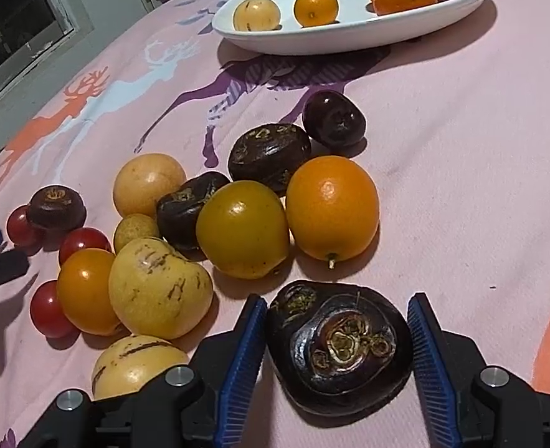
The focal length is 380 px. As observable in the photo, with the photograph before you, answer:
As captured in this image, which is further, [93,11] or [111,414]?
[93,11]

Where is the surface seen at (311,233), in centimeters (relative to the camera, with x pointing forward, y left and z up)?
(13.5, -1.3, -0.3)

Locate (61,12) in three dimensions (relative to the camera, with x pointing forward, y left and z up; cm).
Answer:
(117.9, 88.6, 80.2)

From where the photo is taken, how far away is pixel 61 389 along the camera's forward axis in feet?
0.50

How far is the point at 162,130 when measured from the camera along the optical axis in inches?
10.71

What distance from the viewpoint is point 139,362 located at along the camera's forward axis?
114mm

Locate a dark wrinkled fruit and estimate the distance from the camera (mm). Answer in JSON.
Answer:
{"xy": [340, 356], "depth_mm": 102}

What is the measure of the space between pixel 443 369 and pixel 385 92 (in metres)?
0.18

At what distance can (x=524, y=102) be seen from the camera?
16.6 cm

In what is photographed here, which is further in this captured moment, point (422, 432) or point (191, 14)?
point (191, 14)

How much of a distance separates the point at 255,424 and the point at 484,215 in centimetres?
11.5

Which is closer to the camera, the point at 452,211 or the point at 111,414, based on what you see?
the point at 111,414

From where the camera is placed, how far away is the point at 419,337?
100 millimetres

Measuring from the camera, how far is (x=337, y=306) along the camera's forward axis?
0.364 feet

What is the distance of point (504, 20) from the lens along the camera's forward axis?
23.1 cm

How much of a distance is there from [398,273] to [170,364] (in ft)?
0.28

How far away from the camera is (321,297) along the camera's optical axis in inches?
4.51

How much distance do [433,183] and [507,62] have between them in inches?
4.75
